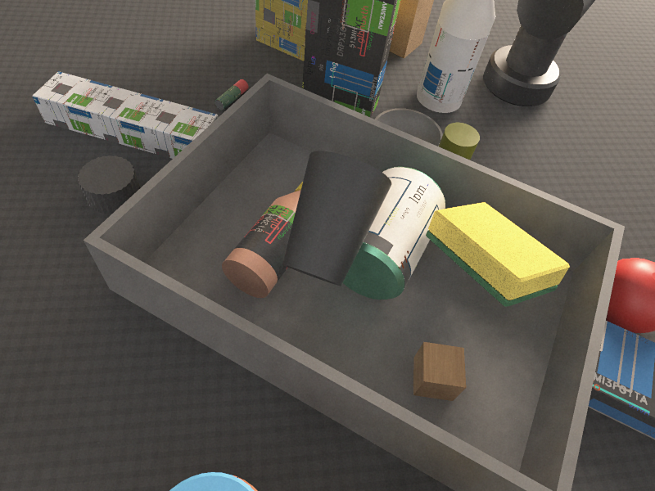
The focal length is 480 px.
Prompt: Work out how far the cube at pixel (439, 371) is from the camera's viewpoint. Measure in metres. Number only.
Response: 0.377

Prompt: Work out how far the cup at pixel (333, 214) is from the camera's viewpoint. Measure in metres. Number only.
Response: 0.349

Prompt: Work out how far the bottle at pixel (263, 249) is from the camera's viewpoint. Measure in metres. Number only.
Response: 0.410

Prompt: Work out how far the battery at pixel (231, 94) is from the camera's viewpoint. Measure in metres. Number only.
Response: 0.581

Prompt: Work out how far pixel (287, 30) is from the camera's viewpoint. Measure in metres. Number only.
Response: 0.634

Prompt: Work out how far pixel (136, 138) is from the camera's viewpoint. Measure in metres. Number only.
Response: 0.518

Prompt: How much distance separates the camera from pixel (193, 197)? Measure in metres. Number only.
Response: 0.474

